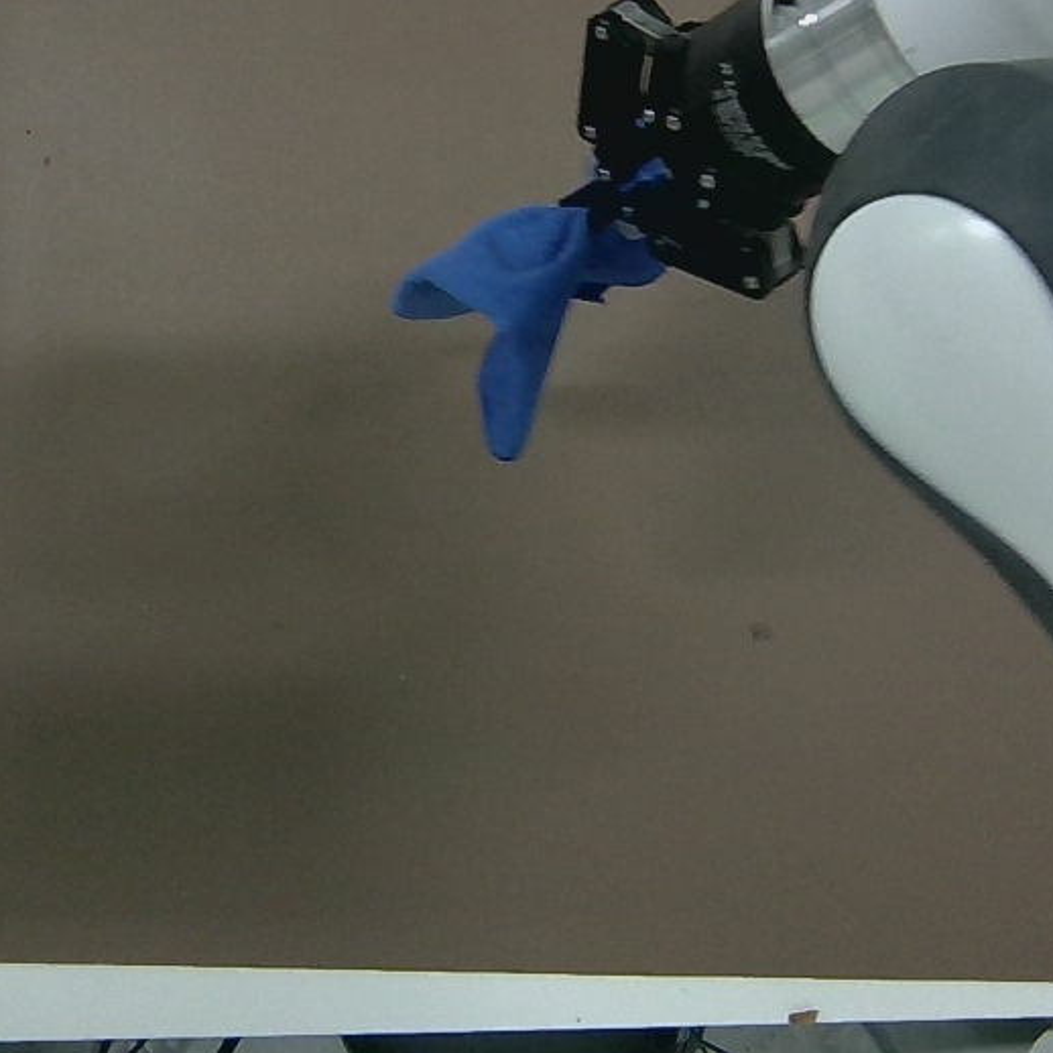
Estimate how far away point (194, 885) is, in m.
0.817
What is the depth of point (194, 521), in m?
0.842
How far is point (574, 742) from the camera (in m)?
0.833
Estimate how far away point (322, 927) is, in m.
0.818
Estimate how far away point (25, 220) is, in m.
0.853
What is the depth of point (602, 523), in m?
0.842
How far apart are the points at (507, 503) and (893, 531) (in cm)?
23.6
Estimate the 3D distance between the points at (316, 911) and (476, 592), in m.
0.208
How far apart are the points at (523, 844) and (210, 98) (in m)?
0.493
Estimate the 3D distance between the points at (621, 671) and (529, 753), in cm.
7.3
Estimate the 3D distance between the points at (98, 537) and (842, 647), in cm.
45.6
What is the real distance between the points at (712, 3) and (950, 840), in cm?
53.0
